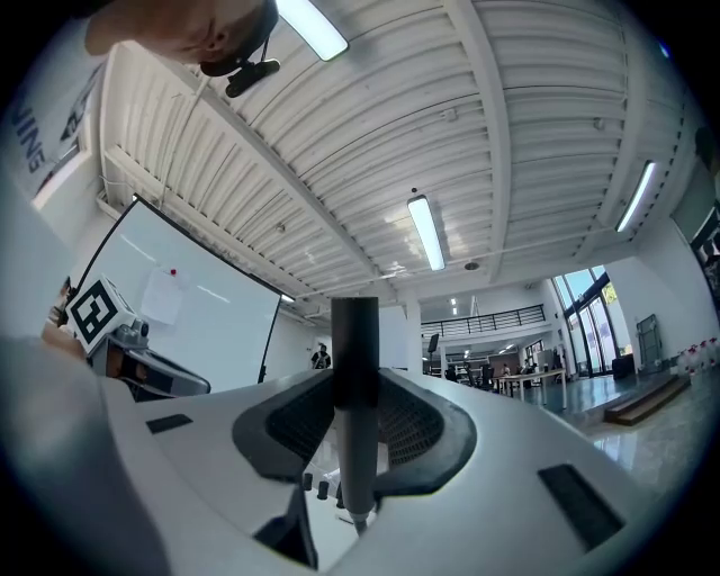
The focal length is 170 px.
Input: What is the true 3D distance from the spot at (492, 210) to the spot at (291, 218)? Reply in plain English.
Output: ~2.57 m
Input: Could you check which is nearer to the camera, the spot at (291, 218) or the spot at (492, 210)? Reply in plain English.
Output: The spot at (492, 210), by the look of it.
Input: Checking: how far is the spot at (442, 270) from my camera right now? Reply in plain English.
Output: Somewhere near 2.87 m.
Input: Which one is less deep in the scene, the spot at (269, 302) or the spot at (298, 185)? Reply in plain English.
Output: It looks like the spot at (269, 302) is nearer.
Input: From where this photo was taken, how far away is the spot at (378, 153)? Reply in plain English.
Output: Somewhere near 1.34 m.
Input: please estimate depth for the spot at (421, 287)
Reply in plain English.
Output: About 3.38 m from the camera.
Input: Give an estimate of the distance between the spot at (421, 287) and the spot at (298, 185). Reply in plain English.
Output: Around 2.84 m, point to point.
